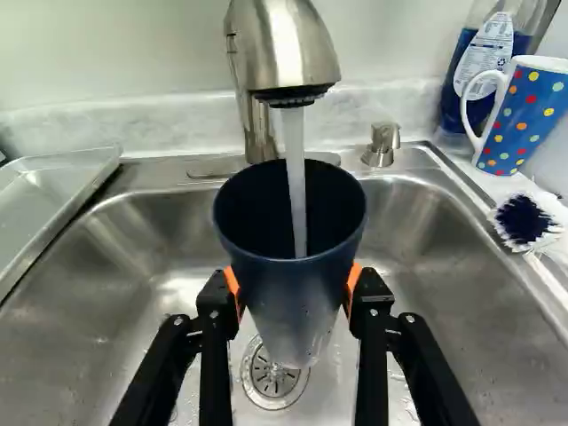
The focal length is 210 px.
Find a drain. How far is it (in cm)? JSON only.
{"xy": [274, 377], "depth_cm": 33.8}
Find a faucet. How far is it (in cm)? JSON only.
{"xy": [286, 44], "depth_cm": 9.5}
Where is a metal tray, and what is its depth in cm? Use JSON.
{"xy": [53, 191], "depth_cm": 34.1}
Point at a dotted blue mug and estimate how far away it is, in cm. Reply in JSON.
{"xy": [523, 114], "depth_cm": 25.8}
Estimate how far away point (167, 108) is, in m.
0.37
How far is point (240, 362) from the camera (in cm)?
35.2
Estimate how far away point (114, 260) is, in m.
0.33
